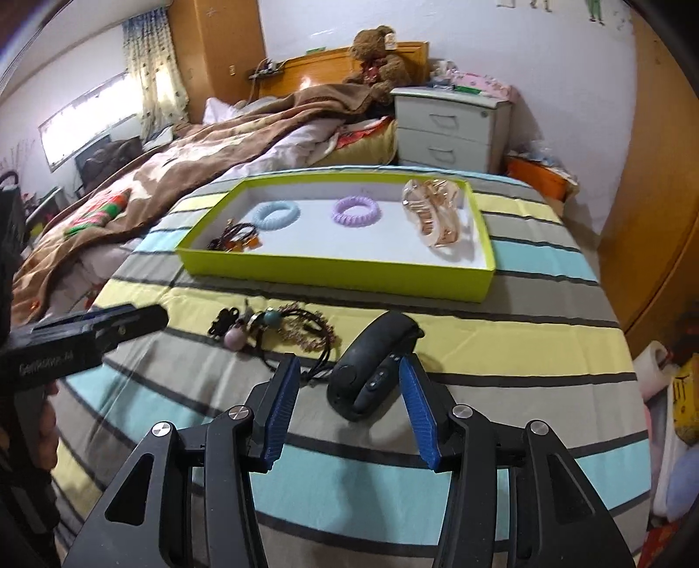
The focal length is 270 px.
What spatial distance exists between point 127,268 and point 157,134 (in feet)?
8.162

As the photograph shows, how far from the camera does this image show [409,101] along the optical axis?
0.790m

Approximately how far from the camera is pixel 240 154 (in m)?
0.736

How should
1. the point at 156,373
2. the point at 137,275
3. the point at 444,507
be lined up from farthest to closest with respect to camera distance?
the point at 137,275, the point at 156,373, the point at 444,507

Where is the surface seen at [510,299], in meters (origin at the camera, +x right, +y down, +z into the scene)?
(0.127, 0.005, 0.184)

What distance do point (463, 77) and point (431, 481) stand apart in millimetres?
1339

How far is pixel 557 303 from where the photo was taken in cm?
17.3

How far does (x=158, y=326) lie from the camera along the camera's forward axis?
0.137 metres

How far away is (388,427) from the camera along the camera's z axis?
5.27 inches

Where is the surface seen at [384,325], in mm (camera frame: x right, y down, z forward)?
(17, 15, 123)

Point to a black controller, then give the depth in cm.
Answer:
(371, 367), 11.1 cm

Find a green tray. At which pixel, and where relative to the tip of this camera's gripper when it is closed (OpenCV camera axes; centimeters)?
(332,271), offset (-1.2, -5.3, 6.3)

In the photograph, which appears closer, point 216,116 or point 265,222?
point 265,222

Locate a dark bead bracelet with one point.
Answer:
[234, 236]

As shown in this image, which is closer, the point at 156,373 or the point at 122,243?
the point at 156,373

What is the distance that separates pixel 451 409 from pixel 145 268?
34.7 cm

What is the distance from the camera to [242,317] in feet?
0.595

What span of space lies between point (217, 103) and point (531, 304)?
2.216 m

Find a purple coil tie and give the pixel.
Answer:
[355,211]

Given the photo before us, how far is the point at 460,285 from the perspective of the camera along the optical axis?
0.176 metres

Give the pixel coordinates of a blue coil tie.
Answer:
(276,215)

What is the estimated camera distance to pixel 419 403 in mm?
85
